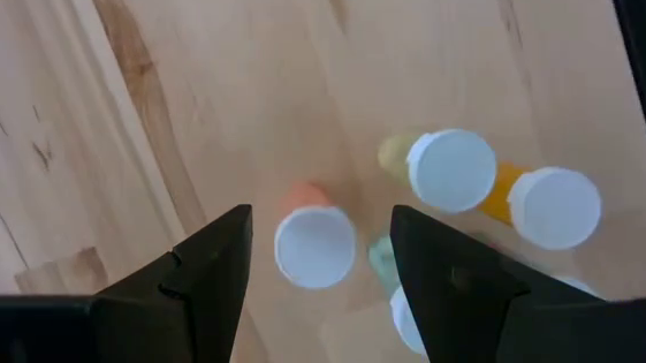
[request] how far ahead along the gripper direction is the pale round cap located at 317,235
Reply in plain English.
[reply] For the fingertips to be even with the pale round cap located at 317,235, the arm must advance 0.7 centimetres.
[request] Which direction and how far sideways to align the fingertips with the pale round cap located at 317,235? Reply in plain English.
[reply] The side offset from the fingertips to the pale round cap located at 317,235 works out to 0.3 centimetres left.
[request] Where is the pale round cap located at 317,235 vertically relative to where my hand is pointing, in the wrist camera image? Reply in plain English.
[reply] In the wrist view, the vertical jog that puts the tool tip in line with the pale round cap located at 317,235 is 0.8 centimetres down.
